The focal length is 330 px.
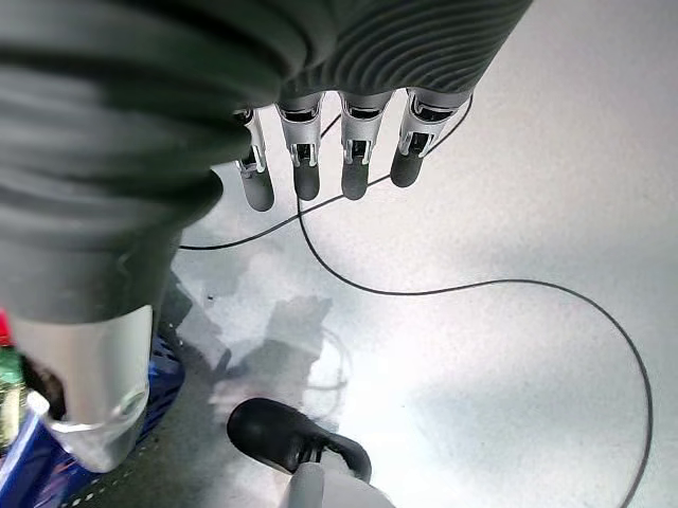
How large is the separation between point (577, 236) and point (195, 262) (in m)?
0.634

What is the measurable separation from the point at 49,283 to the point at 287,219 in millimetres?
530

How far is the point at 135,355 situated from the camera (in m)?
0.063

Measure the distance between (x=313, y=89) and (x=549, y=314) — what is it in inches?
22.90

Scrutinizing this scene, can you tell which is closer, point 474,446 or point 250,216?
point 474,446

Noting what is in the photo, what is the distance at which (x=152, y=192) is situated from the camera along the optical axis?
4.9cm

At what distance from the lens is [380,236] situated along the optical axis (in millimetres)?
562

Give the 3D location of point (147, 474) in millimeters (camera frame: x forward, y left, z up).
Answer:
(462, 243, -281)

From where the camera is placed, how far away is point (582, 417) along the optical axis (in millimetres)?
488

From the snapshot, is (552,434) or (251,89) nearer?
(251,89)

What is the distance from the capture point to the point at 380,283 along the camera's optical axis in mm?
543

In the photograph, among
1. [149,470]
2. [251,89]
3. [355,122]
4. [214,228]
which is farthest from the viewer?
[214,228]

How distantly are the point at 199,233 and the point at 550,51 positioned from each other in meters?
0.768

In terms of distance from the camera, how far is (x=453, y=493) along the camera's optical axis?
460mm

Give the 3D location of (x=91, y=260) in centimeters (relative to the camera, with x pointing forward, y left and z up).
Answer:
(4.7, 3.2, 0.1)

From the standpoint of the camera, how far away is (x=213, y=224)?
56.4 cm

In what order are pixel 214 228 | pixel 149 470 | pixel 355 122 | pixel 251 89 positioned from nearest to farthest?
pixel 251 89
pixel 355 122
pixel 149 470
pixel 214 228

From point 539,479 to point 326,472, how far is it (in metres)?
0.384

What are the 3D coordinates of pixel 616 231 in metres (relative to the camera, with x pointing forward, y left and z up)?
(0.565, -0.490, 0.067)

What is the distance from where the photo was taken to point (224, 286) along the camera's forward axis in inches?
21.12

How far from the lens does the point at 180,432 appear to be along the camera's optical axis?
0.481m

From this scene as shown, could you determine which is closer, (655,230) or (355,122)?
(355,122)

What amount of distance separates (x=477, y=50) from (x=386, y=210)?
50.2 centimetres
